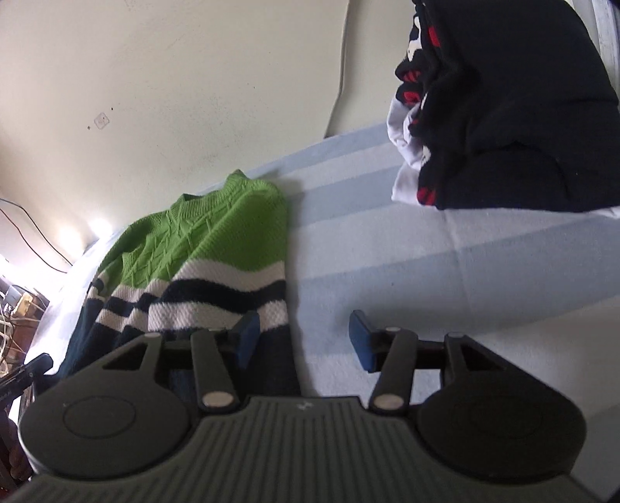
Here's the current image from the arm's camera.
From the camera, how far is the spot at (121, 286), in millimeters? 328
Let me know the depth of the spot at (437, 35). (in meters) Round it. 0.16
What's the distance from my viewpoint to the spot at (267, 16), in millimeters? 268
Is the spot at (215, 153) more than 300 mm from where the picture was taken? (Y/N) Y
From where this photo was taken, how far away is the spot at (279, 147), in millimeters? 412
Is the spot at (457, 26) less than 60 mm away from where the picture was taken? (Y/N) N
